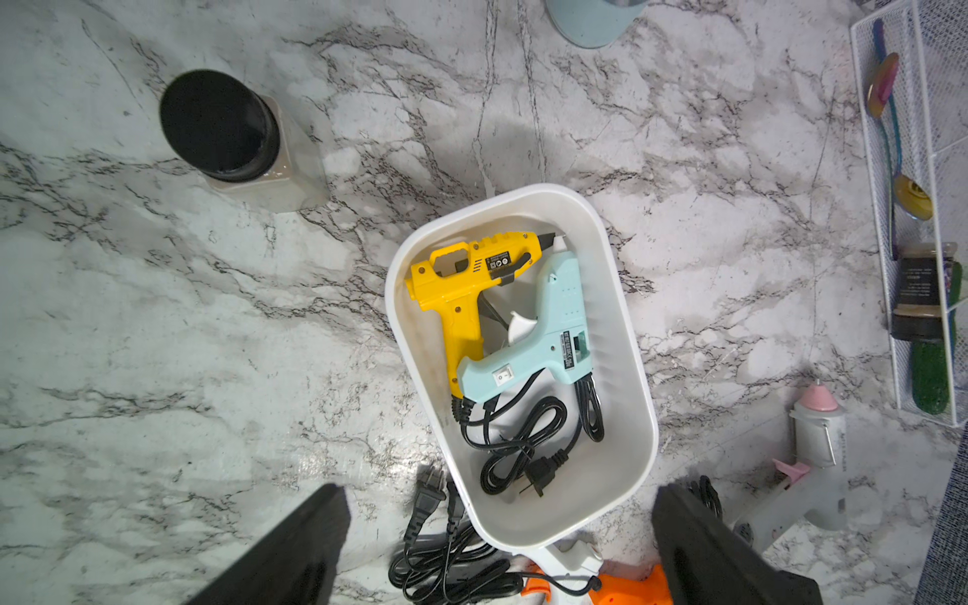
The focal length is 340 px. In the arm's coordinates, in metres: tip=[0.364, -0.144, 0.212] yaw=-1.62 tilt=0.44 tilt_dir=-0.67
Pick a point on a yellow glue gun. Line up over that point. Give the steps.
Yellow glue gun: at (502, 255)
Going straight down, the gripper lands at: (433, 344)
Error right in the picture ~ 0.048 m
Error up in the picture ~ 0.068 m
Picture right, in the arm's axes = (cos(yaw), sin(yaw)) = (cos(-1.62), sin(-1.62)) = (-0.049, -0.999)
Picture up, in the arm's axes = (-sin(yaw), cos(yaw)) = (0.999, -0.049)
Move = error right * picture right + error up * picture up = 0.048 * (-0.049, -0.999) + 0.068 * (0.999, -0.049) = (0.066, -0.051) m
New position = tip + move = (0.364, -0.144) + (0.066, -0.051) = (0.430, -0.195) m
Length of the move = sqrt(0.066**2 + (-0.051)**2) = 0.083 m
Lined up to begin with (within 0.02 m)? 0.083 >= 0.02, so no
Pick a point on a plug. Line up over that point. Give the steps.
Plug: at (539, 471)
Going straight down, the gripper lands at: (433, 344)
Error right in the picture ~ 0.087 m
Error up in the picture ~ -0.108 m
Picture right, in the arm's axes = (cos(yaw), sin(yaw)) = (cos(-1.62), sin(-1.62)) = (-0.049, -0.999)
Picture up, in the arm's axes = (-sin(yaw), cos(yaw)) = (0.999, -0.049)
Move = error right * picture right + error up * picture up = 0.087 * (-0.049, -0.999) + (-0.108) * (0.999, -0.049) = (-0.112, -0.082) m
New position = tip + move = (0.364, -0.144) + (-0.112, -0.082) = (0.252, -0.226) m
Length of the move = sqrt((-0.112)**2 + (-0.082)**2) = 0.139 m
Lined up to begin with (within 0.02 m)? 0.139 >= 0.02, so no
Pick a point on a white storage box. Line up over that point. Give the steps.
White storage box: at (519, 522)
Going straight down, the gripper lands at: (433, 344)
Error right in the picture ~ 0.060 m
Error up in the picture ~ -0.128 m
Picture right, in the arm's axes = (cos(yaw), sin(yaw)) = (cos(-1.62), sin(-1.62)) = (-0.049, -0.999)
Picture up, in the arm's axes = (-sin(yaw), cos(yaw)) = (0.999, -0.049)
Move = error right * picture right + error up * picture up = 0.060 * (-0.049, -0.999) + (-0.128) * (0.999, -0.049) = (-0.131, -0.054) m
New position = tip + move = (0.364, -0.144) + (-0.131, -0.054) = (0.233, -0.198) m
Length of the move = sqrt((-0.131)**2 + (-0.054)**2) = 0.142 m
Lined up to begin with (within 0.02 m)? 0.142 >= 0.02, so no
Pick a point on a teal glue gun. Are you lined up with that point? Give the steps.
Teal glue gun: at (546, 341)
Going straight down, the gripper lands at: (433, 344)
Error right in the picture ~ 0.082 m
Error up in the picture ~ 0.007 m
Picture right, in the arm's axes = (cos(yaw), sin(yaw)) = (cos(-1.62), sin(-1.62)) = (-0.049, -0.999)
Picture up, in the arm's axes = (-sin(yaw), cos(yaw)) = (0.999, -0.049)
Move = error right * picture right + error up * picture up = 0.082 * (-0.049, -0.999) + 0.007 * (0.999, -0.049) = (0.003, -0.082) m
New position = tip + move = (0.364, -0.144) + (0.003, -0.082) = (0.367, -0.226) m
Length of the move = sqrt(0.003**2 + (-0.082)**2) = 0.082 m
Lined up (within 0.02 m)? 0.082 >= 0.02, so no
